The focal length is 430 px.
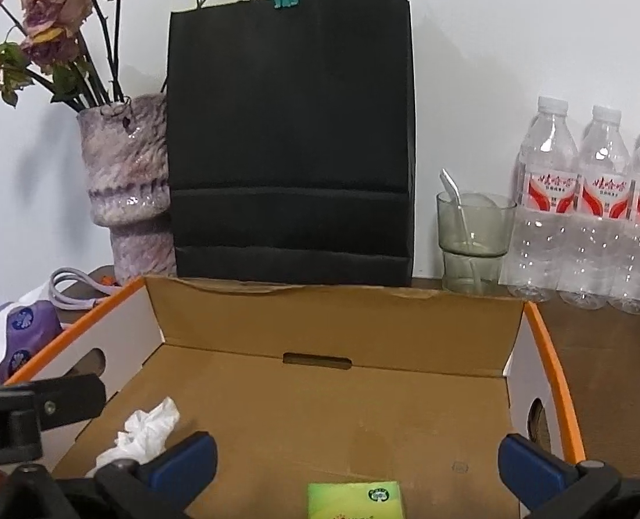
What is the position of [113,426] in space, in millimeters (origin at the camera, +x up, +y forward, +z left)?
(-119, 282, 159)

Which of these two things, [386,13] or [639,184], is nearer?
[386,13]

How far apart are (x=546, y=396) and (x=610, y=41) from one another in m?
0.404

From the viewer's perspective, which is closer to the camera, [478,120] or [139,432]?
[139,432]

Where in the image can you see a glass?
[474,241]

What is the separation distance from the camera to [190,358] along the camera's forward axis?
36.5 centimetres

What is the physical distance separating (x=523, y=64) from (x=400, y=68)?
17.1 centimetres

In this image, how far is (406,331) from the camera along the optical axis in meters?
0.317

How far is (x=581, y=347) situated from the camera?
0.346 metres

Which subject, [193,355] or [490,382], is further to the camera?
[193,355]

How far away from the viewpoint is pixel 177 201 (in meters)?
0.446

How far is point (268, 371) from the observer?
0.341m

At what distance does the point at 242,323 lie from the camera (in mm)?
351

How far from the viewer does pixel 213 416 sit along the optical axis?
0.957 feet

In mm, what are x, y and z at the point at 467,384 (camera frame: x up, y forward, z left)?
(-94, 306, -112)

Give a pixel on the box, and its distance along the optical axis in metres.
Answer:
[335, 323], 0.329 metres

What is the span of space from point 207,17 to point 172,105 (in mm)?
99

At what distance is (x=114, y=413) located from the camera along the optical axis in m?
0.296

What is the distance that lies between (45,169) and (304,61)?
54.6cm
